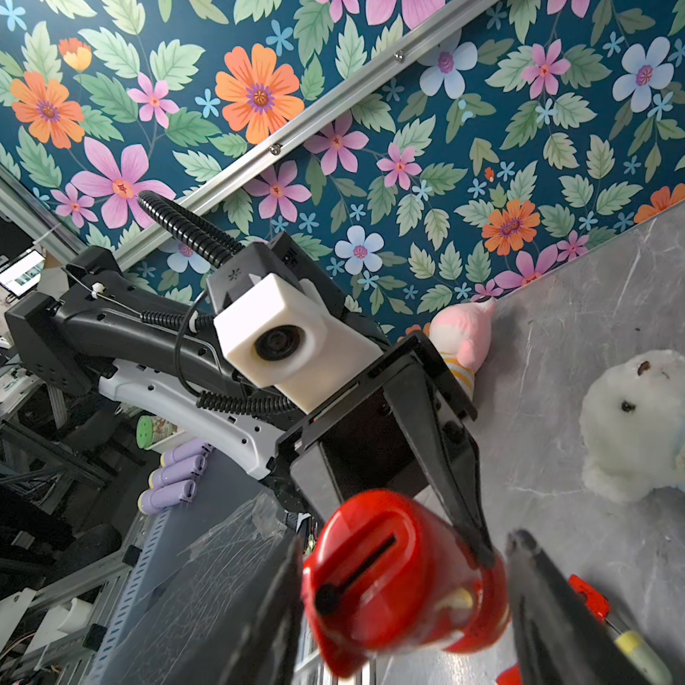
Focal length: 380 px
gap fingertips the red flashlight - 0.008 m.
